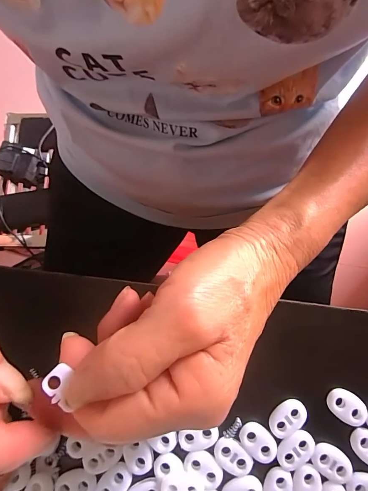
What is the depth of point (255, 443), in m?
0.173
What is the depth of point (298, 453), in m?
0.172
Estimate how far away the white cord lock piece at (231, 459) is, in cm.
17.4
